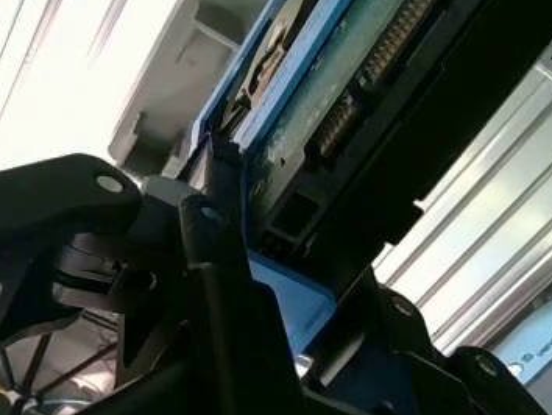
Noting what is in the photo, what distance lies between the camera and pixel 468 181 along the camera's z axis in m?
0.526

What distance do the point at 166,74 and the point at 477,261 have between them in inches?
12.54

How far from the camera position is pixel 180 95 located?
1.539 ft

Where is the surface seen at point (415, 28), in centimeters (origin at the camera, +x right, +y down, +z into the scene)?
(2.4, -3.1, 11.3)

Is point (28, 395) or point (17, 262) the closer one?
point (17, 262)

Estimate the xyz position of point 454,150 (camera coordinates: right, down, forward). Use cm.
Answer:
(3.3, -1.0, 11.8)

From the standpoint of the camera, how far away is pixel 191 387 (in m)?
0.080

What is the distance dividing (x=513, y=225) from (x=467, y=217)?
0.140 ft

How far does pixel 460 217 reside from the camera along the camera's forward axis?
54.3 cm

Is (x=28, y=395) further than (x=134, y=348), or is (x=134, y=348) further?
(x=28, y=395)

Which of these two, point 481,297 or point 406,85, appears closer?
point 406,85

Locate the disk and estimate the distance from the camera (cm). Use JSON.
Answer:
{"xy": [362, 44], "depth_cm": 12.5}

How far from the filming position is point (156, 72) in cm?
46.2

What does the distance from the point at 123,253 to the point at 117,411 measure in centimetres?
3.9

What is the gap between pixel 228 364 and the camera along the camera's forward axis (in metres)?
0.078

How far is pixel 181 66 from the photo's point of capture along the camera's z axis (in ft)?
1.501

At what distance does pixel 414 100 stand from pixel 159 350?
6.3 cm

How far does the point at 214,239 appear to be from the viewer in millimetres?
108
